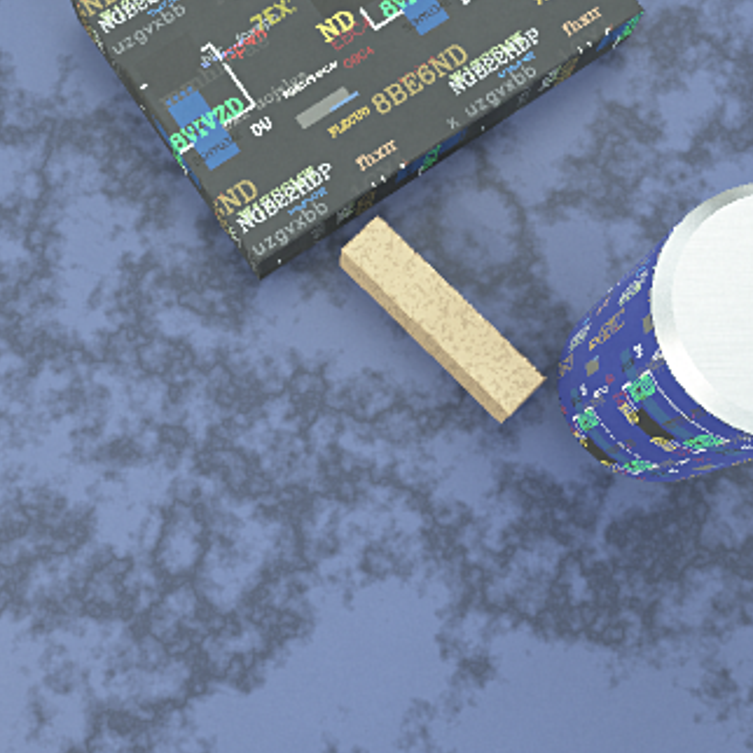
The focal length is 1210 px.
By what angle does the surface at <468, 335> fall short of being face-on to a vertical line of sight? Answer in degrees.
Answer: 0
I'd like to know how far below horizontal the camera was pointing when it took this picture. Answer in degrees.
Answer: 80
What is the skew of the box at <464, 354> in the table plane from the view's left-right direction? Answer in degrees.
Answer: 45
